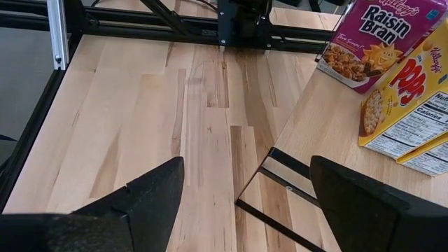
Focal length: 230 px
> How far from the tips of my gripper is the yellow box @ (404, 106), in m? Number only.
0.181
